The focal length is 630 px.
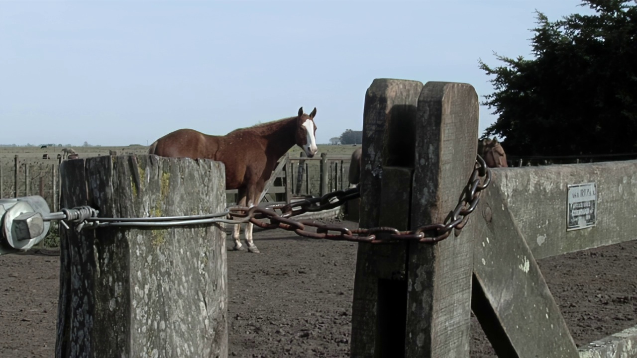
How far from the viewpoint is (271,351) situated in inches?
184

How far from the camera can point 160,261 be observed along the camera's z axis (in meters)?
1.41

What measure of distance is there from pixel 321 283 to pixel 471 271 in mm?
5983

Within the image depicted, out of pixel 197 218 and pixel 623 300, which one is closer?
pixel 197 218

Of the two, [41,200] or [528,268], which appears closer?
[41,200]

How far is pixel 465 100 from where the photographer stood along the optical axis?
1636 millimetres

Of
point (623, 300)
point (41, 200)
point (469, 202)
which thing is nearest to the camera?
point (41, 200)

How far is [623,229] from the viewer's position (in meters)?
2.55

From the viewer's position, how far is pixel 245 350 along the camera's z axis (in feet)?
15.4

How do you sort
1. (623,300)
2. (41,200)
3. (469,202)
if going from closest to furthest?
(41,200), (469,202), (623,300)

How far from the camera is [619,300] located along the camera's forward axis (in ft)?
20.7

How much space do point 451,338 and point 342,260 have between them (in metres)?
7.73

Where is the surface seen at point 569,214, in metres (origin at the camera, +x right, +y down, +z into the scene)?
(0.87, 0.12, 2.20)

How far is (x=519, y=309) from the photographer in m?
1.86

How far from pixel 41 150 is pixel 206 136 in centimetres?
7725

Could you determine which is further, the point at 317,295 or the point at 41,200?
the point at 317,295

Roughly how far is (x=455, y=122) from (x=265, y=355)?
336 centimetres

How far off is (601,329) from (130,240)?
4.74 m

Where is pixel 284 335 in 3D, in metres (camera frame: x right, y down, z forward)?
(-0.27, 1.27, 5.12)

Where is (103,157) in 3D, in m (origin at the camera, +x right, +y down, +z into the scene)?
(-0.49, -0.05, 1.45)

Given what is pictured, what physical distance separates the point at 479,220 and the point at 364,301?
0.39 meters

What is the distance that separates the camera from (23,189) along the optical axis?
12938 mm

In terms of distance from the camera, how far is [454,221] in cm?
157
